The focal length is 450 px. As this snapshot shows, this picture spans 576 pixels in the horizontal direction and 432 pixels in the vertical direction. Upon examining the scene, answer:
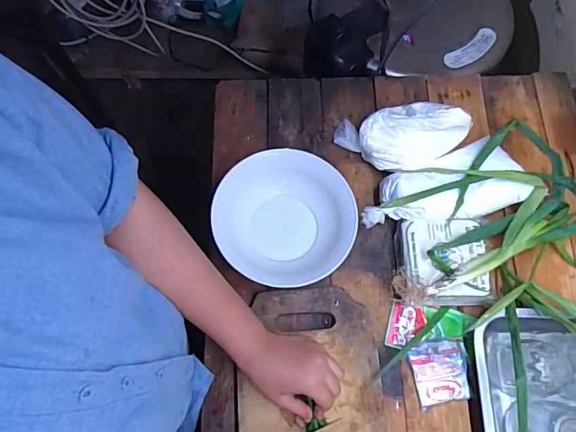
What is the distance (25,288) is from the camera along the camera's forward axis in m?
0.25

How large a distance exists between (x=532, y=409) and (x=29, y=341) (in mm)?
565

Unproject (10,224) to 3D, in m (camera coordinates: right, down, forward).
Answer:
(-0.155, 0.005, 0.249)

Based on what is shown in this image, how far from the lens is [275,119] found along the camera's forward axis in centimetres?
71.1

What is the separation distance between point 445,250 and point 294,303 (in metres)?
0.21

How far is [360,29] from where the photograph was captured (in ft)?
2.63

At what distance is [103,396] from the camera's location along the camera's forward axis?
0.991 feet

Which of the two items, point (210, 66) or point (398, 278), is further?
point (210, 66)

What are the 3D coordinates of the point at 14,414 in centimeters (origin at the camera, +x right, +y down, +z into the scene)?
(-14.4, 10.5, 23.4)

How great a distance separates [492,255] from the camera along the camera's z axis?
57.3 cm

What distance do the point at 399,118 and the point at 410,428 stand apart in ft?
1.37

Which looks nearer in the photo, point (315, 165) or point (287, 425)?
point (287, 425)

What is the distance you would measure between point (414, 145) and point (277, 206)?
0.719ft

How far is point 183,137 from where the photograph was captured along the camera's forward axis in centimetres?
132.7

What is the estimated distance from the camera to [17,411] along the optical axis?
0.773 feet

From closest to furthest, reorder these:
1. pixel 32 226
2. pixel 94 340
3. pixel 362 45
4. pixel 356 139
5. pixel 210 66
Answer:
pixel 32 226
pixel 94 340
pixel 356 139
pixel 362 45
pixel 210 66

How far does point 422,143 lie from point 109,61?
4.172 feet

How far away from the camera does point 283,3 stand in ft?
4.75

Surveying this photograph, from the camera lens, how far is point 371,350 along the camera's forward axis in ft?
1.89

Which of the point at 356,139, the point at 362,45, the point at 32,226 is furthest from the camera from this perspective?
the point at 362,45

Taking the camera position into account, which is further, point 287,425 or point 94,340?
point 287,425

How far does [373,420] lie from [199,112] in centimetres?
114.1

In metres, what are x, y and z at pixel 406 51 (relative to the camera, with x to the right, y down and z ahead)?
(0.219, -0.305, 0.829)
